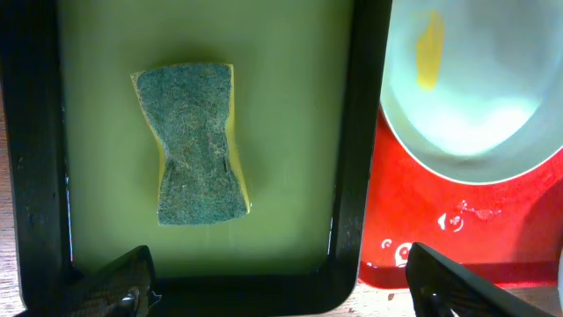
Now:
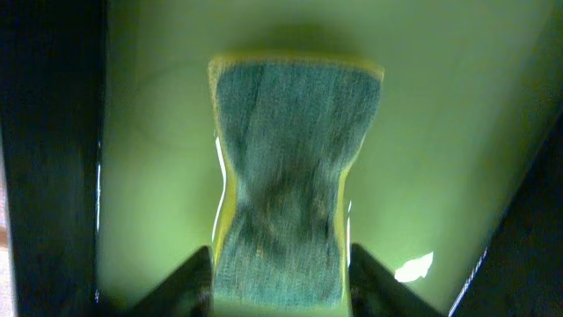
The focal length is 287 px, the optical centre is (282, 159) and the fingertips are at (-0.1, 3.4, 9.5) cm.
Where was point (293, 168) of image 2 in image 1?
[191, 124]
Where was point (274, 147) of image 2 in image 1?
[177, 114]
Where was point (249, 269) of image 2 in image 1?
[180, 201]
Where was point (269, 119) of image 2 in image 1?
[171, 99]
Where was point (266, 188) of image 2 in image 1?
[179, 142]
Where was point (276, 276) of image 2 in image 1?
[197, 199]
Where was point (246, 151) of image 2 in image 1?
[162, 121]
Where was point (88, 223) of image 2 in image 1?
[62, 204]
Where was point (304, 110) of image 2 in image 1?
[189, 90]
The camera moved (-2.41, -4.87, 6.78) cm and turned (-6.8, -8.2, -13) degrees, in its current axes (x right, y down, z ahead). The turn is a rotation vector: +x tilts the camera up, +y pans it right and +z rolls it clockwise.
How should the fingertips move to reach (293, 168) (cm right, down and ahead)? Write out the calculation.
In image 1: (191, 124)
Lens distortion: small
Without the rotation = (191, 124) rotated by (6.8, 8.2, 13) degrees = (246, 76)
Disparity in y = 76 - 168 = -92 px
Pixels from centre = 76 - 159 = -83 px
Depth = (focal length * move down - pixels from centre * move ahead) / disparity = (287 * (-4.87) - (-83) * 6.78) / (-92) = (-1397.69 - (-562.74)) / (-92) = -834.95 / (-92) = 9.1 cm
Right of the camera = (x - centre x) * depth / focal length = (293 - 282) * 9.1 / 287 = 0.3 cm
Down from the camera = (y - centre y) * depth / focal length = (168 - 159) * 9.1 / 287 = 0.3 cm
From the fingertips = (right, down, depth) - fingertips = (0.3, 0.3, 9.1) - (-0.1, 3.4, 9.5) = (0.4, -3.1, -0.4) cm
If I closed now, would that point be between the fingertips? no
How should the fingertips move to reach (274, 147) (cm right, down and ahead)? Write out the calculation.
In image 1: (177, 114)
Lens distortion: small
Without the rotation = (177, 114) rotated by (6.8, 8.2, 13) degrees = (235, 63)
Disparity in y = 63 - 147 = -84 px
Pixels from centre = 63 - 159 = -96 px
Depth = (focal length * move down - pixels from centre * move ahead) / disparity = (287 * (-4.87) - (-96) * 6.78) / (-84) = (-1397.69 - (-650.88)) / (-84) = -746.81 / (-84) = 8.9 cm
Right of the camera = (x - centre x) * depth / focal length = (274 - 282) * 8.9 / 287 = -0.2 cm
Down from the camera = (y - centre y) * depth / focal length = (147 - 159) * 8.9 / 287 = -0.4 cm
From the fingertips = (right, down, depth) - fingertips = (-0.2, -0.4, 8.9) - (-0.1, 3.4, 9.5) = (-0.1, -3.8, -0.6) cm
If I closed now, would that point be between the fingertips? no
